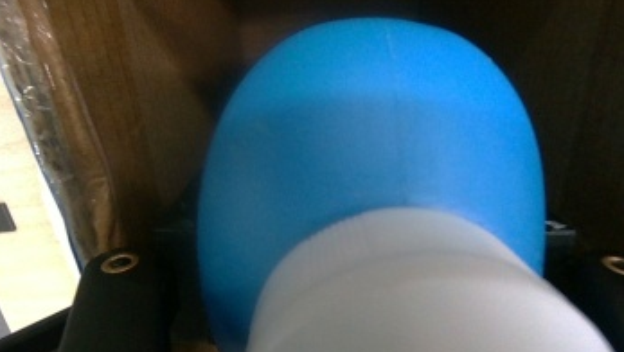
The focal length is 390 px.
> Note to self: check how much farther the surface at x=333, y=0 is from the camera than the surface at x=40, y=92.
14.4 cm
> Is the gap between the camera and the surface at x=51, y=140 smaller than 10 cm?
Yes
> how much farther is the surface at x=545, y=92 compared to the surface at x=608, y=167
2.1 cm
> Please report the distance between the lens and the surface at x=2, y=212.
25.7 cm
